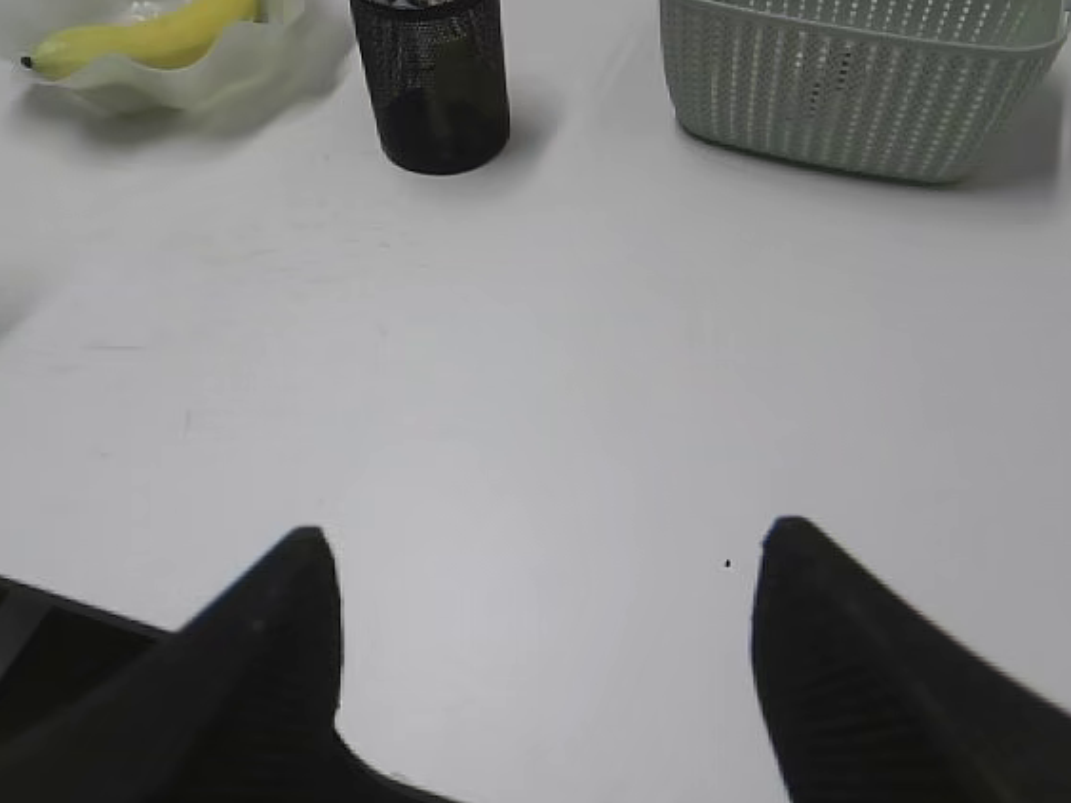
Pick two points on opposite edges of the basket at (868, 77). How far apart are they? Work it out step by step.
Real span ≈ 18.4 cm
Edges: (668, 81), (1039, 81)
Apparent span = 1039 - 668 = 371 px
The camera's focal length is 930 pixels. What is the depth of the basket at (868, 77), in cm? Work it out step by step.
Distance = focal length * real span / apparent span = 930 * 18.4 / 371 = 46.1 cm
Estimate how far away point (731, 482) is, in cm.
39.8
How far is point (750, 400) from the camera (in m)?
0.42
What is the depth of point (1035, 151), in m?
0.52
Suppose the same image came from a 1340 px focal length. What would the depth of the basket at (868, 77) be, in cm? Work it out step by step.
Distance = focal length * real span / apparent span = 1340 * 18.4 / 371 = 66.5 cm
